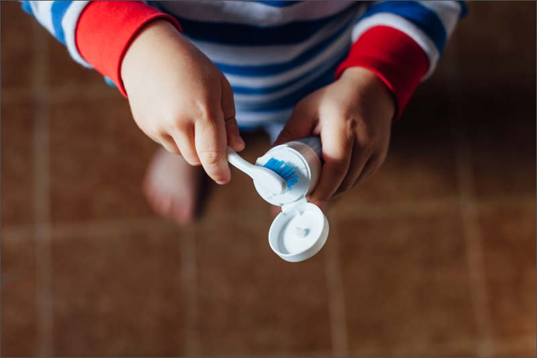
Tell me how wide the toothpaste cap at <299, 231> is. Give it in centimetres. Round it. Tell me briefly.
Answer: The breadth of the toothpaste cap at <299, 231> is about 3 cm.
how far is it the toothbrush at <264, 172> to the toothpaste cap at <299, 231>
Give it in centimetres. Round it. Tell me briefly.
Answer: Straight-line distance, the toothbrush at <264, 172> to the toothpaste cap at <299, 231>: 4 cm.
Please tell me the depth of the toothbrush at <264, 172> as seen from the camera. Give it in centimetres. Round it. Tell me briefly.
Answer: From the viewpoint of this photo, the toothbrush at <264, 172> is 43 cm away.
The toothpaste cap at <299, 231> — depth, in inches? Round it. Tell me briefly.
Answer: The depth of the toothpaste cap at <299, 231> is 17 in.
